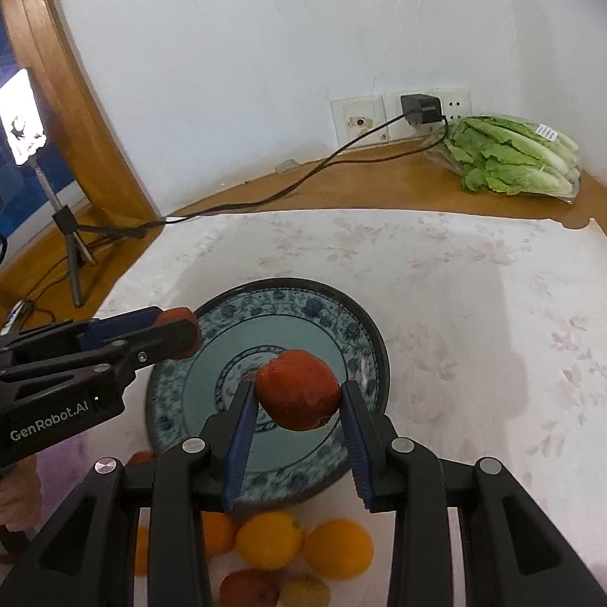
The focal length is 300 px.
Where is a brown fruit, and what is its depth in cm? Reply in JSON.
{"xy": [298, 390], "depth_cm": 10.9}
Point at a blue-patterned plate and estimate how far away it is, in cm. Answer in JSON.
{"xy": [257, 320], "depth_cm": 24.1}
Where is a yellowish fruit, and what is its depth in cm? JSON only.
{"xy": [268, 541], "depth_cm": 11.6}
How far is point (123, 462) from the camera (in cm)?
18.8
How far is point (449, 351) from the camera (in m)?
0.19
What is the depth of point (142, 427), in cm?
20.6
